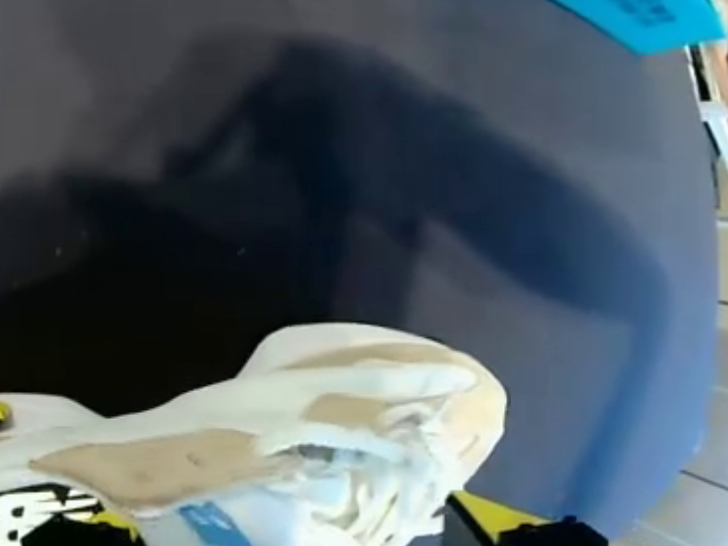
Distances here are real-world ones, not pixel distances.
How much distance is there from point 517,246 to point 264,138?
179 millimetres

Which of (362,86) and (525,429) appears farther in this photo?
(525,429)

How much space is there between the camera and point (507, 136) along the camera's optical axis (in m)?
0.271

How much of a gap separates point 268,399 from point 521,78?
0.288 m

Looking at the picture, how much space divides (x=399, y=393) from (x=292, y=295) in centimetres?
7.5

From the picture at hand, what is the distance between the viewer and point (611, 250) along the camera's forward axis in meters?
0.342

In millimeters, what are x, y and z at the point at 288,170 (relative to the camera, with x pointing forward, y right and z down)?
(199, -36, -51)

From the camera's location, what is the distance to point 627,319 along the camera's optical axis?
0.364 meters

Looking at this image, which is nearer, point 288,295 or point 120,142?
point 120,142

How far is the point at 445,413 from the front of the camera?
0.159m

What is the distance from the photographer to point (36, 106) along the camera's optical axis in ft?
0.455

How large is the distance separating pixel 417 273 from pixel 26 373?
0.682 feet

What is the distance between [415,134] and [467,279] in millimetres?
92

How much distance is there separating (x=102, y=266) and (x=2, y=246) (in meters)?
0.051

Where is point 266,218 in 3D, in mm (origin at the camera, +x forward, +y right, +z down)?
(194, -45, -27)

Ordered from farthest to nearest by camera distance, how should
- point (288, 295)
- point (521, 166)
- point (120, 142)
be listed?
1. point (521, 166)
2. point (288, 295)
3. point (120, 142)

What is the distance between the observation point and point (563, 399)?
0.313m

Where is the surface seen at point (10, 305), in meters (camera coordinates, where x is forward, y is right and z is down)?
(0.136, -0.154, 0.007)

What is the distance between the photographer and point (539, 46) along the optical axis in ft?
0.966

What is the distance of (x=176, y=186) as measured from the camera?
0.569ft

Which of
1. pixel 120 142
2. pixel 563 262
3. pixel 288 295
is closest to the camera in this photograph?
pixel 120 142

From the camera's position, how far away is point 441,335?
245 mm

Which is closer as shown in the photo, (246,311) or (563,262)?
(246,311)
